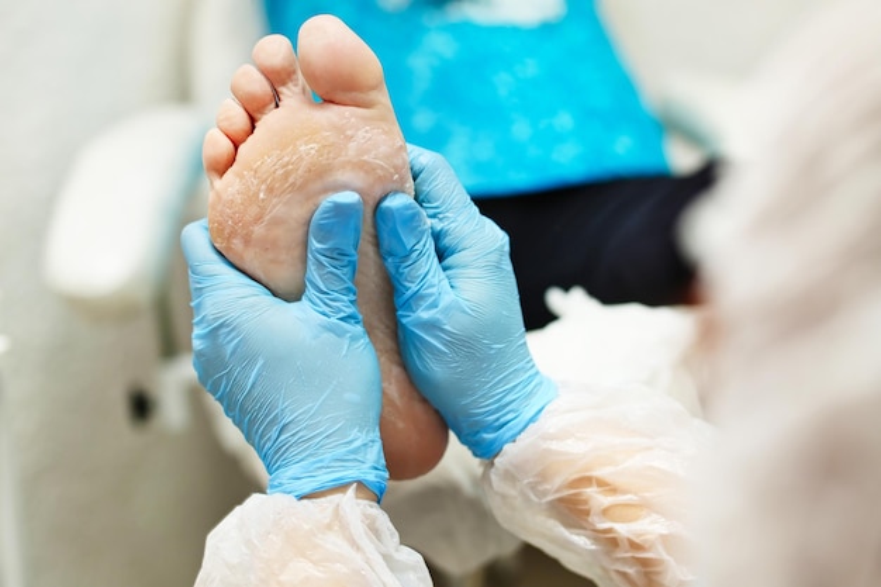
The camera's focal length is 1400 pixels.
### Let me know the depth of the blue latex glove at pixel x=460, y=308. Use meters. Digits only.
0.664

